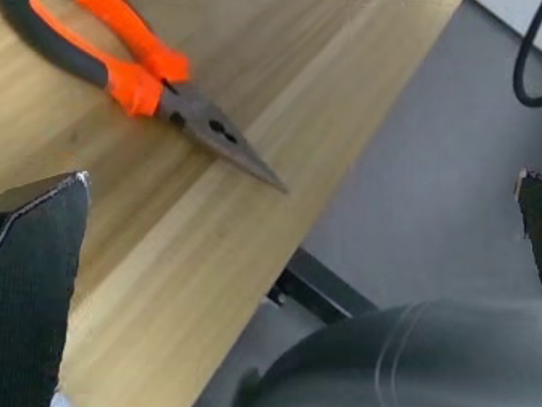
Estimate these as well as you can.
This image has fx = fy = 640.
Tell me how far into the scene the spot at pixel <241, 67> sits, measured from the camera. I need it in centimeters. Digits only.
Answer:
34.7
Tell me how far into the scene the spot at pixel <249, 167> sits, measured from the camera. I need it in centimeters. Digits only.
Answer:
29.7
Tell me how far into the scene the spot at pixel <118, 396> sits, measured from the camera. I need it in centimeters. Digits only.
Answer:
22.8
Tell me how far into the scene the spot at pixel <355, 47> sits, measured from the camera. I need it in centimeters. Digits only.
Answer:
40.4
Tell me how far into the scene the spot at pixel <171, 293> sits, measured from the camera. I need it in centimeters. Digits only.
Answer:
25.7
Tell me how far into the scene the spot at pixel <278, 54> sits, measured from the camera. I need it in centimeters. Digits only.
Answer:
36.7
